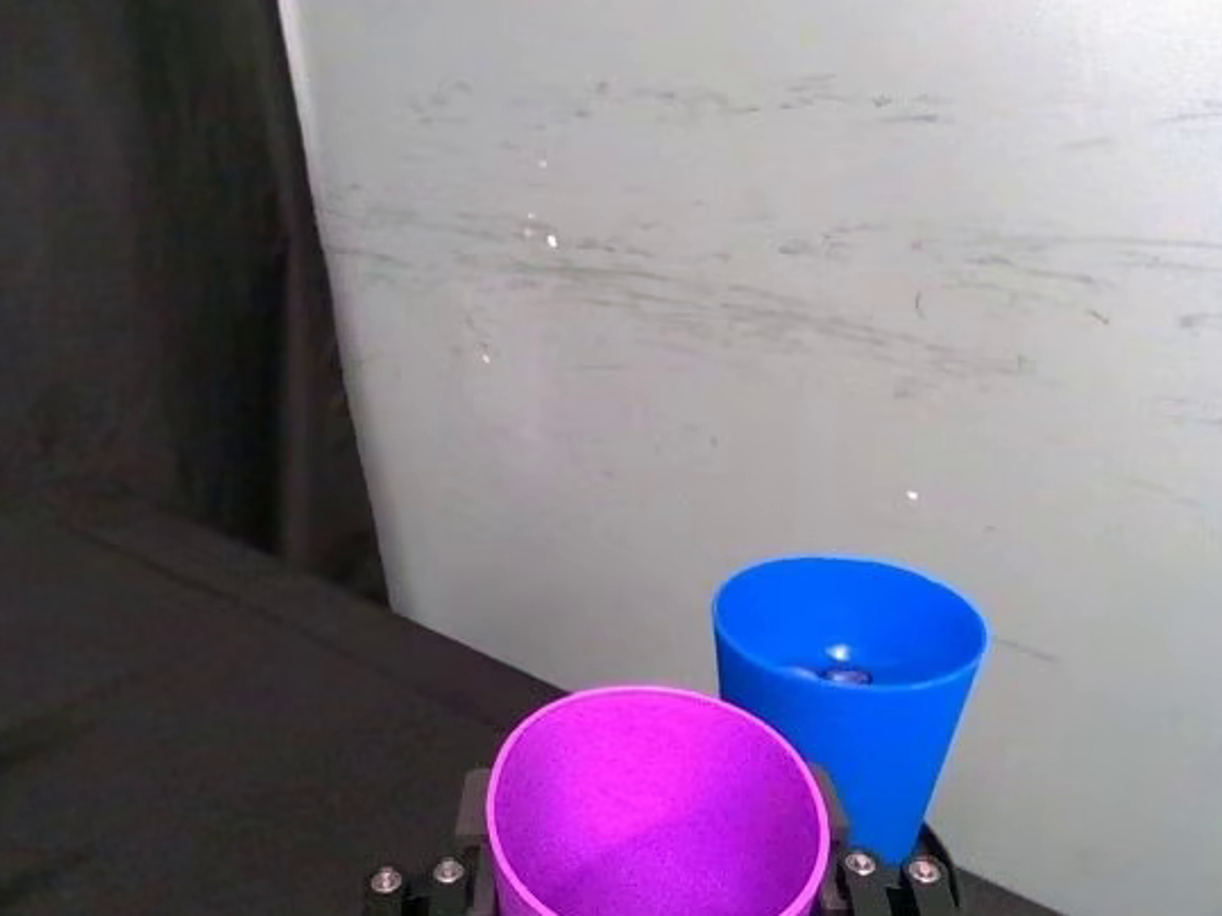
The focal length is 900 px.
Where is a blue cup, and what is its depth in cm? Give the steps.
Location: (849, 690)
Edges: (716, 650), (954, 737)
Size in pixels = sqrt((954 - 716)**2 + (737 - 650)**2) = 253 px
Actual size ~ 5.5 cm
Distance = focal length * actual size / size in pixels = 900 * 5.5 / 253 = 19.6 cm
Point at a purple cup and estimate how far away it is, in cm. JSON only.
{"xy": [656, 835], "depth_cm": 16.8}
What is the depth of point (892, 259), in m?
0.560
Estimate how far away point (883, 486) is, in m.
0.618
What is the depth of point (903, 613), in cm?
23.2
